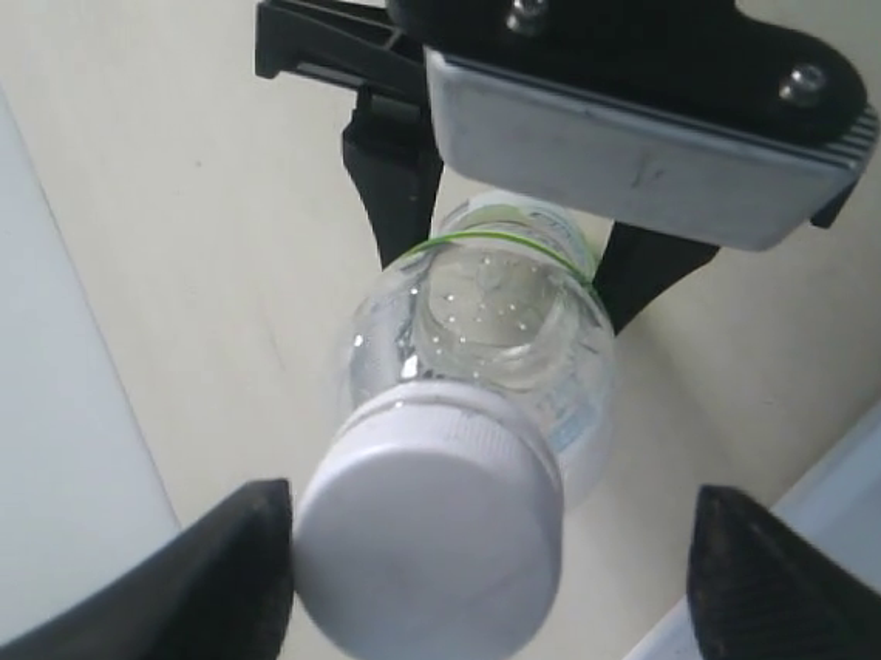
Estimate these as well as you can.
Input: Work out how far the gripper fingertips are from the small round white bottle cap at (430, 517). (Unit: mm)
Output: 20 millimeters
